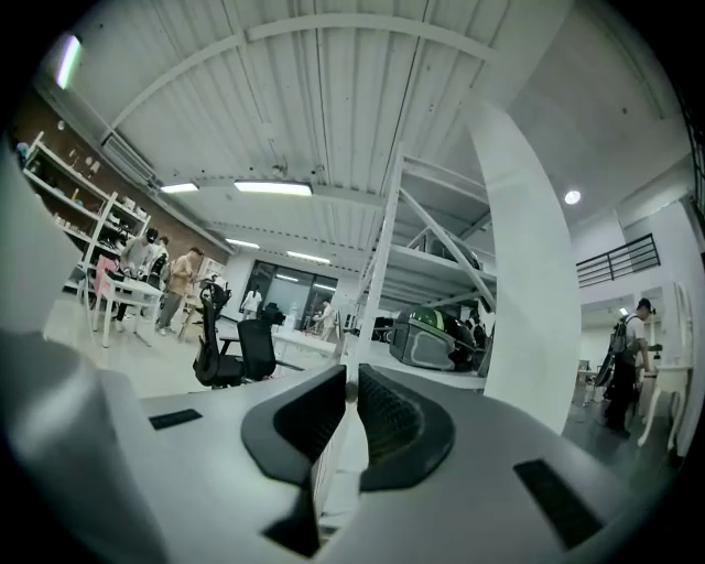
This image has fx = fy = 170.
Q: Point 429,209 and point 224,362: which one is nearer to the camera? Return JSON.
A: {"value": "point 429,209"}
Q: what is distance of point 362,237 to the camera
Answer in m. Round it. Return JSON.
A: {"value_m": 3.6}
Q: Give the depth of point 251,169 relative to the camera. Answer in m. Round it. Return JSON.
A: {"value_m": 2.0}
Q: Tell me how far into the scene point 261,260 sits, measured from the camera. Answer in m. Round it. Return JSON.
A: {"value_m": 5.2}
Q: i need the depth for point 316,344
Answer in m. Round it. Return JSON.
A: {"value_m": 2.2}
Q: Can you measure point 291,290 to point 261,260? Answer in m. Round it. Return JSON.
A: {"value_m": 1.5}
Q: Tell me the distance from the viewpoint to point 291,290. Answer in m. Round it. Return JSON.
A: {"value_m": 5.1}
